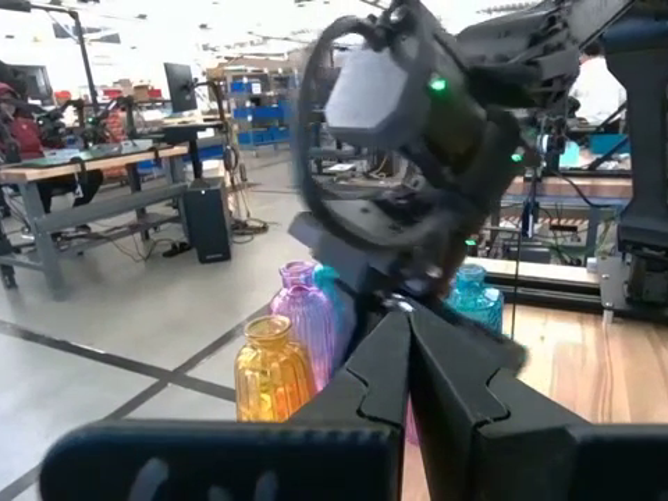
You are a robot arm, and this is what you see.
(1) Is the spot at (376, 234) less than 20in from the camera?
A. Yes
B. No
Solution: A
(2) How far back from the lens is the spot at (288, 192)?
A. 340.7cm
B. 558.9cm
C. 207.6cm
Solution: B
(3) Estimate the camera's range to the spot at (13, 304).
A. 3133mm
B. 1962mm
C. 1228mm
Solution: A
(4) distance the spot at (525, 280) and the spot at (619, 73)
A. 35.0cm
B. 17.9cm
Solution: A
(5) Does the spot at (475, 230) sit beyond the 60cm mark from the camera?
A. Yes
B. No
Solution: B
